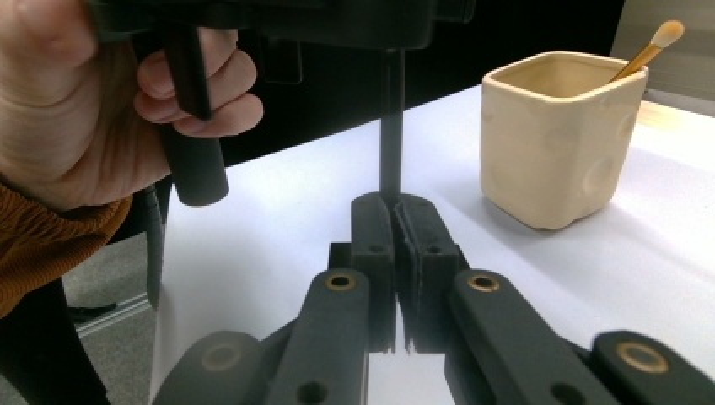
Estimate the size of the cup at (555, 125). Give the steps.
Physical size ≈ 13.8 cm
Edges: (537, 228), (569, 52)
Size in the image = √((569 − 537)² + (228 − 52)²) = 179 px
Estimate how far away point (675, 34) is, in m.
0.214
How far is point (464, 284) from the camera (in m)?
0.070
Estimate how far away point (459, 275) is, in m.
0.073
